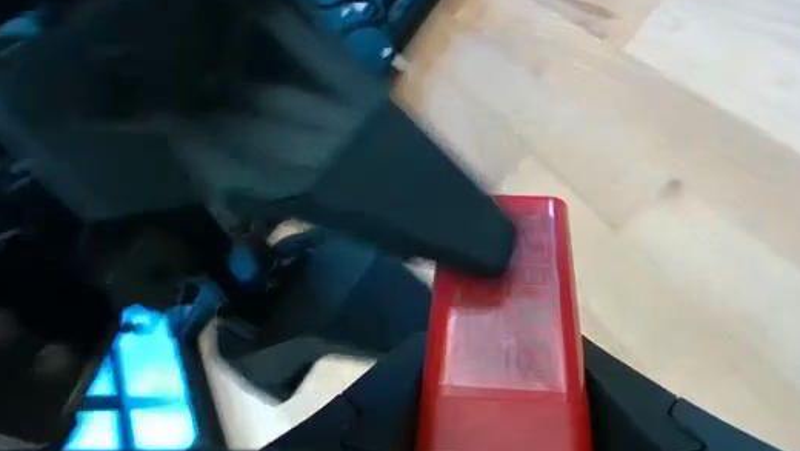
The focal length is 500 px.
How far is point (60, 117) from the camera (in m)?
0.075
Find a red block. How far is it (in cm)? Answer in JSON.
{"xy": [508, 356], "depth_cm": 8.0}
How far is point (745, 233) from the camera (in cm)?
27.4
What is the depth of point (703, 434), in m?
0.063
